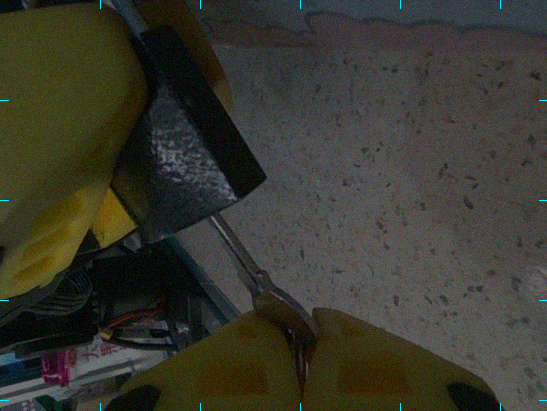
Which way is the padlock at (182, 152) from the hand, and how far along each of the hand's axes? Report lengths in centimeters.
Left by 1.9 cm; up by 4.3 cm; back by 0.4 cm
